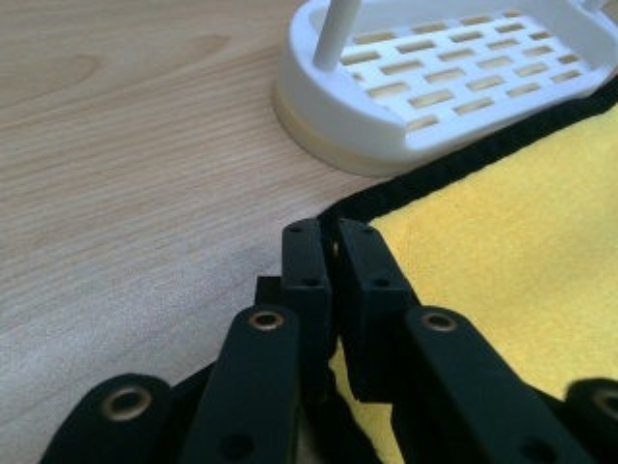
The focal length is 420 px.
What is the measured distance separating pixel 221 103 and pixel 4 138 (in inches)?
2.65

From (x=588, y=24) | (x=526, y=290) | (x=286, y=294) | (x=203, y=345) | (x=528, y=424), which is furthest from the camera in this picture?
(x=588, y=24)

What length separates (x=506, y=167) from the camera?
158 mm

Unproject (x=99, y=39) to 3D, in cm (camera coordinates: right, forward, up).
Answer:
(-7.7, 14.9, 7.0)

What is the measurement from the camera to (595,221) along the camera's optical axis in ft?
0.505

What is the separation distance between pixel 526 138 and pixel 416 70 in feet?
0.166

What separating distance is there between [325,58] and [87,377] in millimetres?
105

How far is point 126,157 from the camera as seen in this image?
0.124 meters

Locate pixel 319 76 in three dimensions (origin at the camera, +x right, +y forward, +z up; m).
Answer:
(0.003, 0.125, 0.046)

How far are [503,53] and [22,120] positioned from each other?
190 millimetres

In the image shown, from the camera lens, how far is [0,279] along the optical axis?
0.317 ft

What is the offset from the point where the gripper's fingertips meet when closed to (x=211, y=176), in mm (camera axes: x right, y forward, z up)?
(-34, 14, 25)

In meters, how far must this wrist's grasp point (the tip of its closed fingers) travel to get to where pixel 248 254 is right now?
0.021

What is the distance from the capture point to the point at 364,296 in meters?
0.072

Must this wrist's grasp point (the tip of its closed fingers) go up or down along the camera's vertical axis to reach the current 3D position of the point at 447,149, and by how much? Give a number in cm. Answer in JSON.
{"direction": "up", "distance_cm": 3.6}

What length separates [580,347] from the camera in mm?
121

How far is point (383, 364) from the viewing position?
75 mm

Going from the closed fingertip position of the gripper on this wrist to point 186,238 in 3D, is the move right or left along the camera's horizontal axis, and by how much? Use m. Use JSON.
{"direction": "left", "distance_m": 0.037}

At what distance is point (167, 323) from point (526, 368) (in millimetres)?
87

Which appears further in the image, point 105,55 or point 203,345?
point 105,55

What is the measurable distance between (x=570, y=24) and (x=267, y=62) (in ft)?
0.489

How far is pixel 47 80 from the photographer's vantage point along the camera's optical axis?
0.435 feet

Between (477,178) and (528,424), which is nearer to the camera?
(528,424)

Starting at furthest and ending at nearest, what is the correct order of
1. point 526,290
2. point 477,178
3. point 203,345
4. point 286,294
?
point 477,178, point 526,290, point 203,345, point 286,294

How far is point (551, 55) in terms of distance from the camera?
19.8 centimetres

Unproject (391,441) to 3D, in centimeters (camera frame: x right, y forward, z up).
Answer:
(1.6, 8.4, -4.2)

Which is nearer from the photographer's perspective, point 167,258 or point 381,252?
point 381,252
